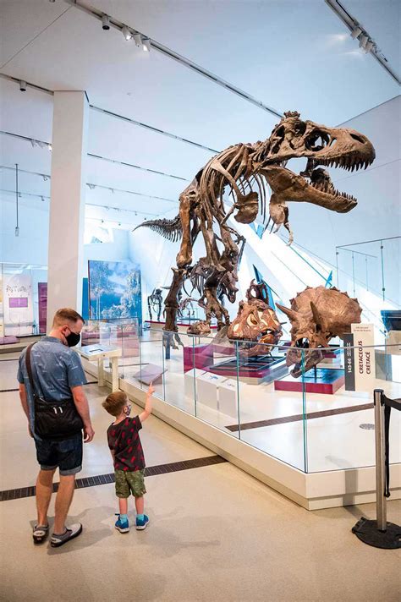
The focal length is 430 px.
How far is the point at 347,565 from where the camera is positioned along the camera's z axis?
7.38ft

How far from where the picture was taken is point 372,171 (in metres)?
8.78

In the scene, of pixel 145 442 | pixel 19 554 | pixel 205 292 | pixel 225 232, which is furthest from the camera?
pixel 205 292

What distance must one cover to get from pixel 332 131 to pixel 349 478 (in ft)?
9.96

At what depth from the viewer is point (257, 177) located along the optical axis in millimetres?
5742

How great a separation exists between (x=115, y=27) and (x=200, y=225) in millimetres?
3385

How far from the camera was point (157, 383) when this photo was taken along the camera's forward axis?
17.7 ft

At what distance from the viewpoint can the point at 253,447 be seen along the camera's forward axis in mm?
3414

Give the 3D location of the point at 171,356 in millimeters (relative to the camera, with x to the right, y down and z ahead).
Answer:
(-345, 654, 5047)

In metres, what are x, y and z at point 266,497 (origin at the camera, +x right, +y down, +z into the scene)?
(0.47, 1.42, 3.08)

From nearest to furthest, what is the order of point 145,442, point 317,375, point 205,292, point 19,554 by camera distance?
1. point 19,554
2. point 317,375
3. point 145,442
4. point 205,292

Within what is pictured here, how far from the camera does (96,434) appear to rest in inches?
185

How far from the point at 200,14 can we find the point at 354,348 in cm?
568

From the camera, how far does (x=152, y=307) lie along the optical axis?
18.1 metres

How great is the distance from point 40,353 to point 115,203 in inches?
592

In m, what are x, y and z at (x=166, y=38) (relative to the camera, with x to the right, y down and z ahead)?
(-0.55, -4.22, 6.87)

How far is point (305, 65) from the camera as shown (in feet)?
24.6

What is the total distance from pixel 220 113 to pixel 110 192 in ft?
22.8

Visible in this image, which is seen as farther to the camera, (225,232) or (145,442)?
(225,232)

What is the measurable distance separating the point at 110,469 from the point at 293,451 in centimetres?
167

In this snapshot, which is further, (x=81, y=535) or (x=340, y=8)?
(x=340, y=8)

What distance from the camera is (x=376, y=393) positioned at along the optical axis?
2.56 metres
